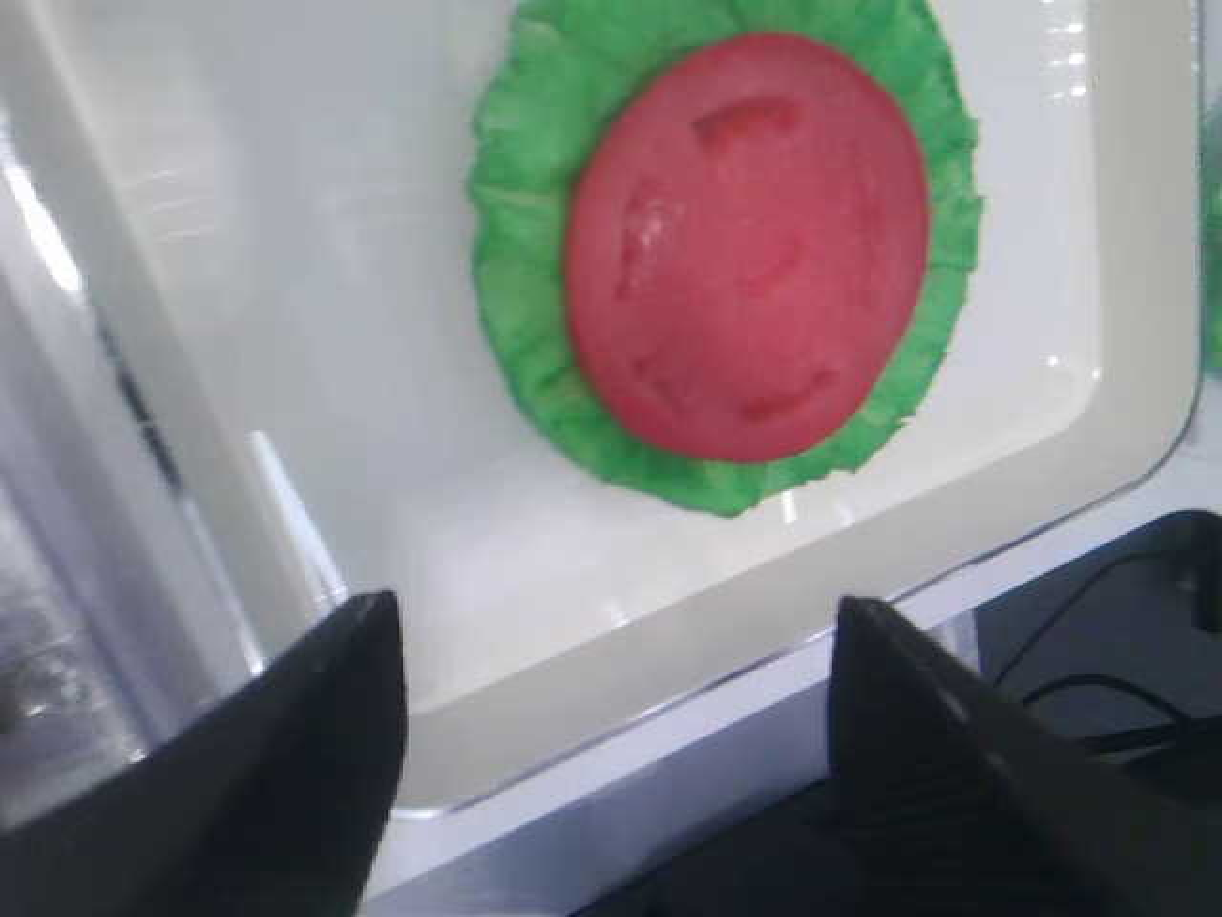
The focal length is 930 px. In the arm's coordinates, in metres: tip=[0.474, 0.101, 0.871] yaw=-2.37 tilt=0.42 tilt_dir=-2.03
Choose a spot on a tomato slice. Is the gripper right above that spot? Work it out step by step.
Tomato slice: pixel (747, 243)
Where the gripper would land: (449, 456)
Offset right in the image: about 0.052 m
Offset up in the image: about 0.046 m
Image right, in the arm's axes = (cos(yaw), sin(yaw)) = (cos(-2.37), sin(-2.37)) = (-0.717, -0.697)
Image up, in the arm's axes = (-sin(yaw), cos(yaw)) = (0.697, -0.717)
Move = offset right * image right + offset up * image up = 0.052 * (-0.717, -0.697) + 0.046 * (0.697, -0.717) = (-0.005, -0.069) m
Target = tip + move = (0.474, 0.101) + (-0.005, -0.069) = (0.469, 0.032) m
Distance to move = sqrt((-0.005)^2 + (-0.069)^2) = 0.069 m
Lined up (within 0.02 m)? 0.069 >= 0.02, so no
